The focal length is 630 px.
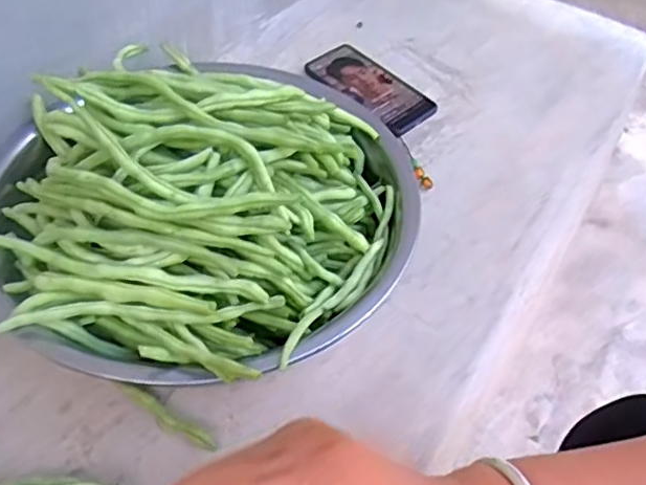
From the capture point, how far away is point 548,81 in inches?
32.33

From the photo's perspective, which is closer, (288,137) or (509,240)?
(288,137)

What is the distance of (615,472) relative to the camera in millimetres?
246

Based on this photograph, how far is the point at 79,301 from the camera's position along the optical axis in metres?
0.44

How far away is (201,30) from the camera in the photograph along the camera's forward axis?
2.358 feet

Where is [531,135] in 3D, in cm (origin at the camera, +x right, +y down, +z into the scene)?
(24.9, -12.8, 74.9)

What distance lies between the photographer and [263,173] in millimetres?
445

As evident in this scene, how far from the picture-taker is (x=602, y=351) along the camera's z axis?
0.87 meters

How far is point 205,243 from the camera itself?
0.43 m

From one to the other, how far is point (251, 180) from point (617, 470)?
0.29 metres

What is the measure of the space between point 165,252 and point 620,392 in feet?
2.24

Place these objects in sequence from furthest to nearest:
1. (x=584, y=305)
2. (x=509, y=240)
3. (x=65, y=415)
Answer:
(x=584, y=305) > (x=509, y=240) > (x=65, y=415)

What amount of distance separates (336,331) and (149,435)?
0.17 m

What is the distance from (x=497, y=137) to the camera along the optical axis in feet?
2.45

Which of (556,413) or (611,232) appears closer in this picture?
(556,413)

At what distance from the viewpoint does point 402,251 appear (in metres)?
0.50

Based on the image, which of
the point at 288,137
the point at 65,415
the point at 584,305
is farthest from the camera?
the point at 584,305

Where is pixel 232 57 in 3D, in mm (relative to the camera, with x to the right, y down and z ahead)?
(-110, -228, 786)

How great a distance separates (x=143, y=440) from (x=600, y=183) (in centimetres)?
86.2

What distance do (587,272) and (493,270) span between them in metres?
0.40

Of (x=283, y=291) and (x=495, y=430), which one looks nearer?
(x=283, y=291)

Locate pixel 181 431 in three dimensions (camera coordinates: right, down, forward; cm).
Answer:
(-10.9, 14.5, 49.5)

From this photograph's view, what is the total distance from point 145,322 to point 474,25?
2.268 feet
